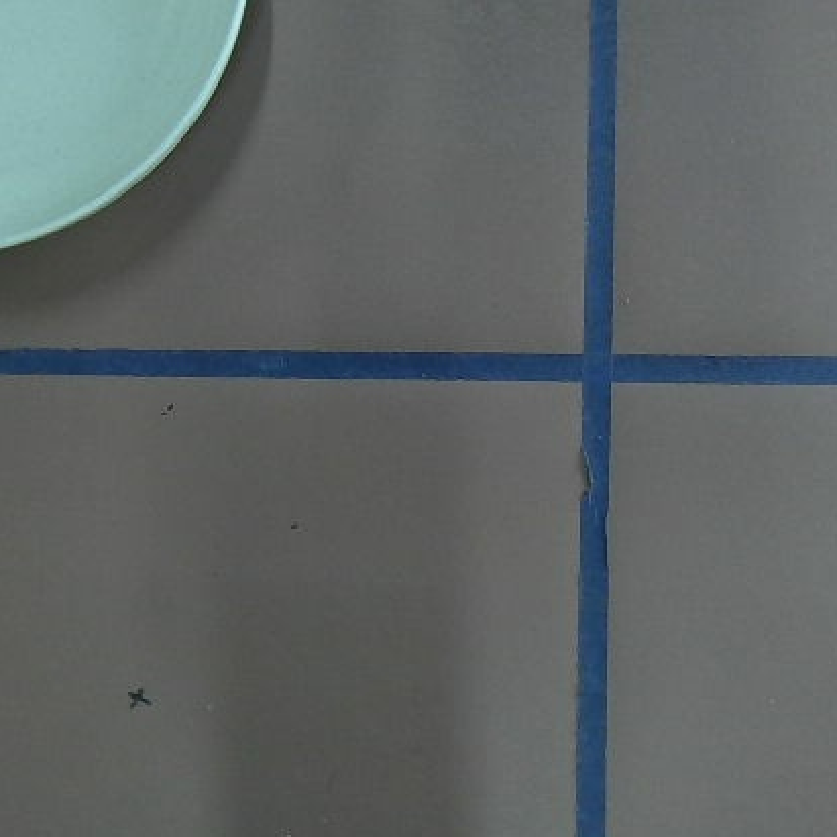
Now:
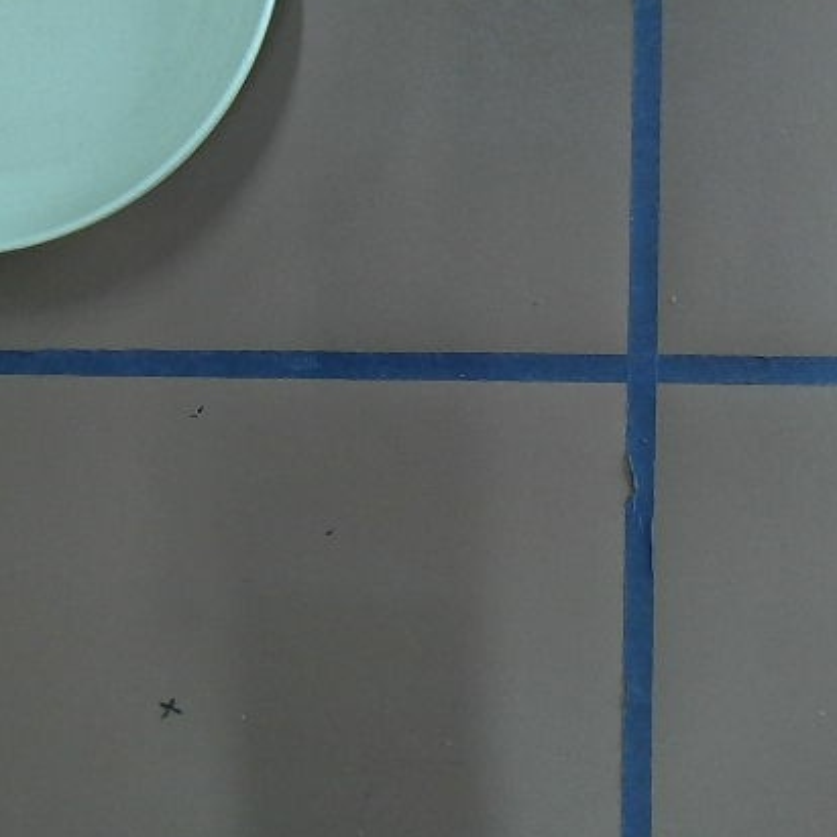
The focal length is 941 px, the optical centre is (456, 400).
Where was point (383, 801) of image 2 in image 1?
[346, 788]
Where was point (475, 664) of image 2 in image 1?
[436, 655]
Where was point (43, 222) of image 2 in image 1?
[19, 226]
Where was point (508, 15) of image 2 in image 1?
[469, 28]
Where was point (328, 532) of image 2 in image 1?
[294, 526]
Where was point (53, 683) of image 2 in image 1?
[26, 674]
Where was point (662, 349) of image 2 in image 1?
[616, 349]
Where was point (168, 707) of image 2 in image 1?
[136, 697]
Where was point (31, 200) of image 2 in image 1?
[8, 204]
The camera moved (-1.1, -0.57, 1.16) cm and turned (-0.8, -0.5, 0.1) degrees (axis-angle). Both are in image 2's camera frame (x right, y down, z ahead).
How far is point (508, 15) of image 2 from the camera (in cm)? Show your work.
Match in image 1: (469, 28)
Lens distortion: small
With the camera's turn undone = (469, 28) rotated by (0.8, 0.5, -0.1) degrees = (477, 13)
Parallax in x = 477 - 508 = -31 px
Pixels from centre = 477 - 456 = 21 px
Depth = (focal length * move right - pixels from centre * move ahead) / parallax = (941 * (-1.1) - 21 * 1.16) / (-31) = (-1035.1 - 24.36) / (-31) = -1059.46 / (-31) = 34.2 cm
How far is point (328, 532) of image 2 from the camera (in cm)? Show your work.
Match in image 1: (294, 526)
Lens distortion: small
With the camera's turn undone = (294, 526) rotated by (0.8, 0.5, -0.1) degrees = (303, 513)
Parallax in x = 303 - 328 = -25 px
Pixels from centre = 303 - 456 = -153 px
Depth = (focal length * move right - pixels from centre * move ahead) / parallax = (941 * (-1.1) - (-153) * 1.16) / (-25) = (-1035.1 - (-177.48)) / (-25) = -857.62 / (-25) = 34.3 cm
